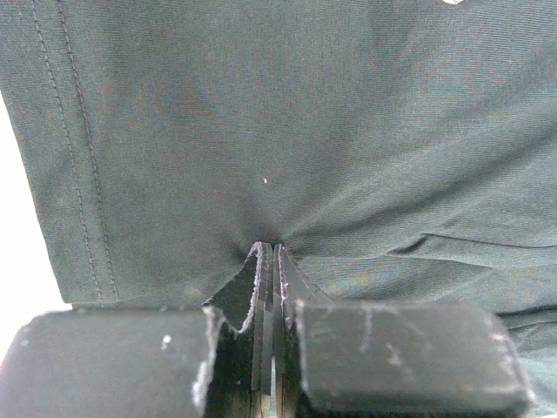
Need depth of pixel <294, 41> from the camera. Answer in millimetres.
116

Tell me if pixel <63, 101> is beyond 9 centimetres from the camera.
yes

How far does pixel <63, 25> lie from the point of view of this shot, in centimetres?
10.5

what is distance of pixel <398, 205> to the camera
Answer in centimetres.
14.9

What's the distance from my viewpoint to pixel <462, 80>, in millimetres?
128

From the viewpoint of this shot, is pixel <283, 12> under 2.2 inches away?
no

